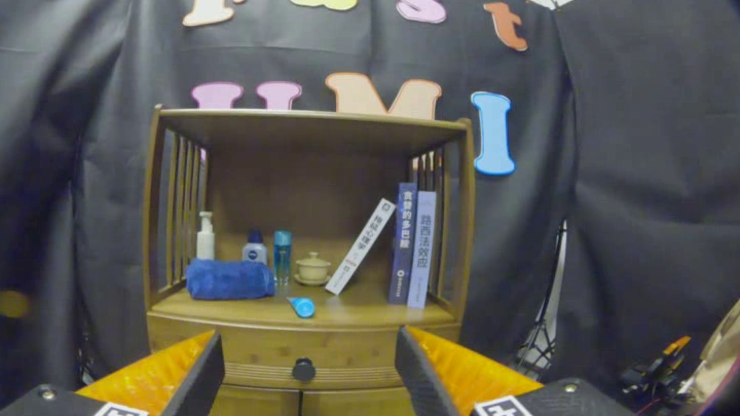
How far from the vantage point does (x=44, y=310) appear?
1.660 ft

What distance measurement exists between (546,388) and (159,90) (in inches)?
43.14

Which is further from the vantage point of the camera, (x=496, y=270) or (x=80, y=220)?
(x=496, y=270)

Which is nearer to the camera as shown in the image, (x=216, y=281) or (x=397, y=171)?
(x=216, y=281)

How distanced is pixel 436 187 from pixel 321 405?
53.6 cm

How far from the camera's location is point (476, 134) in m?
1.053

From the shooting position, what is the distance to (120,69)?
724 millimetres

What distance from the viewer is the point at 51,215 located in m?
0.579

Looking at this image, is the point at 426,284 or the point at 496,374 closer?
the point at 496,374

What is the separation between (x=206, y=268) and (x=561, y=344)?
4.132 feet

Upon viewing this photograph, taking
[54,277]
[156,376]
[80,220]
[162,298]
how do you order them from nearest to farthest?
1. [156,376]
2. [162,298]
3. [54,277]
4. [80,220]

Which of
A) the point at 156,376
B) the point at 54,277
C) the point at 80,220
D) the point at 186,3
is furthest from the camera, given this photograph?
the point at 186,3

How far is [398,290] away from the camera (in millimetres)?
647

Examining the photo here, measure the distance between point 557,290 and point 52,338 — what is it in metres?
1.683

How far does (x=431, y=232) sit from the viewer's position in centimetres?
62.9

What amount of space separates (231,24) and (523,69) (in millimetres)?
1091

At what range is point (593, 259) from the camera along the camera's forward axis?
102.4 centimetres

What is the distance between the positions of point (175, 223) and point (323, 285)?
373 millimetres

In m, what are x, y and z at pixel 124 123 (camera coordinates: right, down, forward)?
(-0.682, -0.281, 0.741)

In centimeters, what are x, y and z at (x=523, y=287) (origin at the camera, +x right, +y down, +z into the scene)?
(55.5, 31.4, 108.0)

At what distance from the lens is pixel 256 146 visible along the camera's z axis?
76.9cm

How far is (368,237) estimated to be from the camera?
70.2cm

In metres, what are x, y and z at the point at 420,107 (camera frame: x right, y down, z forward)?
(0.169, -0.359, 1.009)
